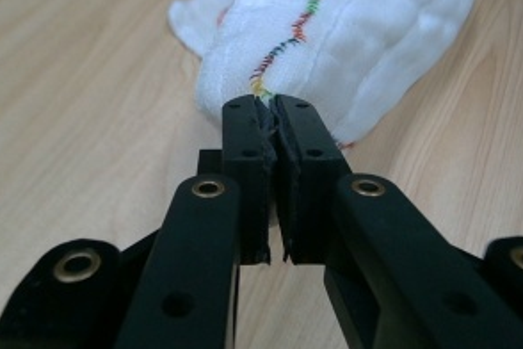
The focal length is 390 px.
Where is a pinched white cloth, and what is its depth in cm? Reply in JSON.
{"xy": [326, 25], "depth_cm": 14.0}
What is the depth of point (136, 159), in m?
0.20
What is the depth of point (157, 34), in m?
0.25
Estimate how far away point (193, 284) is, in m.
0.05
